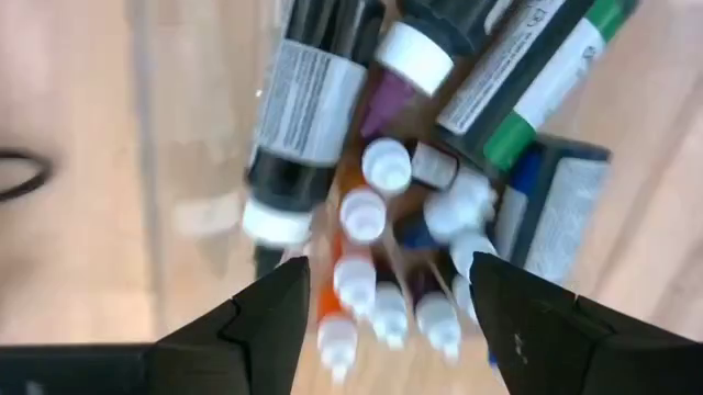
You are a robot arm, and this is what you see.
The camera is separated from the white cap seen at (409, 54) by 12 centimeters.
